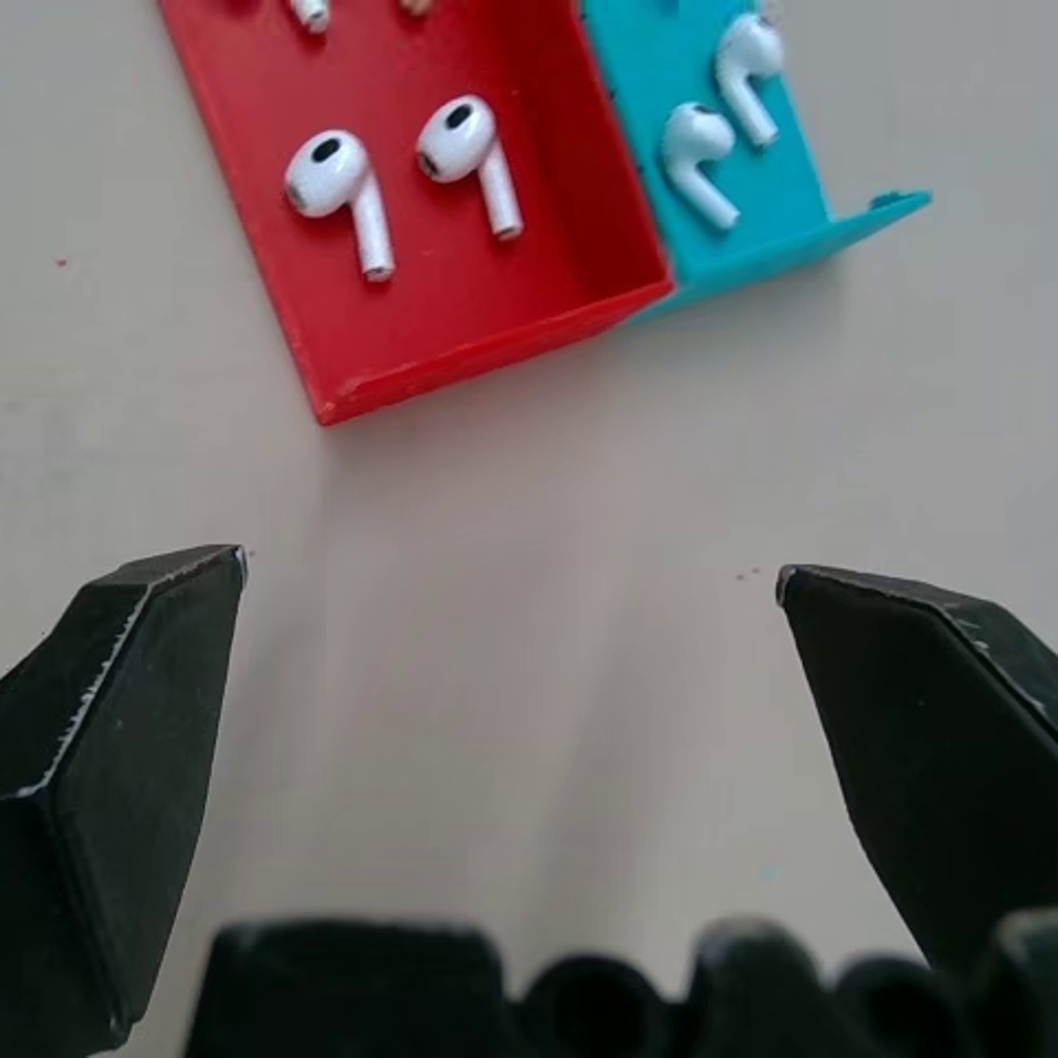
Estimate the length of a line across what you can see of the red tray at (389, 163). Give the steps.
Physical size: about 7.8 cm
Edge pixels: (242, 218), (603, 84)
Size in pixels = sqrt((603 - 242)^2 + (218 - 84)^2) = 385 px
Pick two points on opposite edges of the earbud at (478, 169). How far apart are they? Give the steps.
Physical size: about 1.6 cm
Edge pixels: (436, 182), (506, 162)
Size in pixels = sqrt((506 - 436)^2 + (182 - 162)^2) = 73 px
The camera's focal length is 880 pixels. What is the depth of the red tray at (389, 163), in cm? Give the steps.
Distance = focal length * physical size / size in pixels = 880 * 7.8 / 385 = 17.8 cm
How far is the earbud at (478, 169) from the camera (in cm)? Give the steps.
Distance = focal length * physical size / size in pixels = 880 * 1.6 / 73 = 19.3 cm
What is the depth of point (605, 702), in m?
0.188
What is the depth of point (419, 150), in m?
0.186
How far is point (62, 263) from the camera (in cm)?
16.9
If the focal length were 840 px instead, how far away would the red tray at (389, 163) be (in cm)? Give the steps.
Distance = focal length * physical size / size in pixels = 840 * 7.8 / 385 = 17.0 cm
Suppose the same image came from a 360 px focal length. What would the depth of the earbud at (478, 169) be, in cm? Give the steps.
Distance = focal length * physical size / size in pixels = 360 * 1.6 / 73 = 7.9 cm
